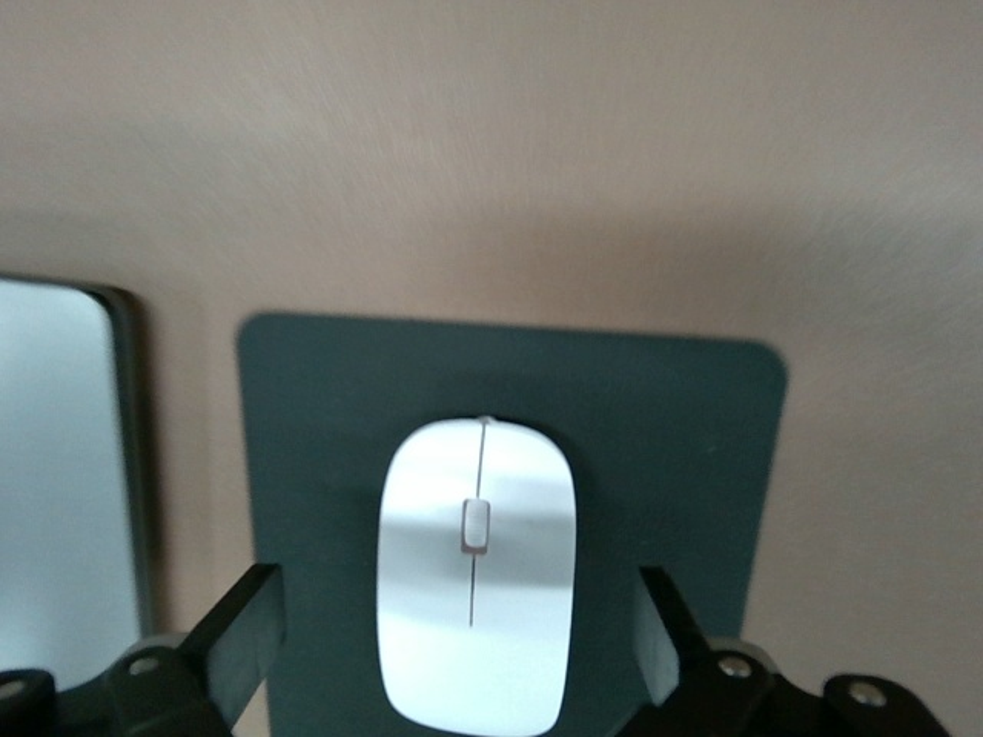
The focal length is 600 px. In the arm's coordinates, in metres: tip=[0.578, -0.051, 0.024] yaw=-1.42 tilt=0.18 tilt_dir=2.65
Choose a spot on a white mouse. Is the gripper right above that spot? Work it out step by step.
White mouse: pixel (478, 576)
Spot straight below the gripper: (463, 582)
Gap right in the picture ~ 0.004 m
Gap up in the picture ~ 0.001 m
Picture right, in the arm's axes = (cos(yaw), sin(yaw)) = (cos(-1.42), sin(-1.42)) = (0.150, -0.989)
Picture up, in the arm's axes = (-sin(yaw), cos(yaw)) = (0.989, 0.150)
Move = gap right * picture right + gap up * picture up = 0.004 * (0.150, -0.989) + 0.001 * (0.989, 0.150) = (0.002, -0.004) m
New position = tip + move = (0.578, -0.051) + (0.002, -0.004) = (0.580, -0.055) m
Distance to move = sqrt(0.002**2 + (-0.004)**2) = 0.004 m
Lined up (within 0.02 m)? 0.004 < 0.02, so yes
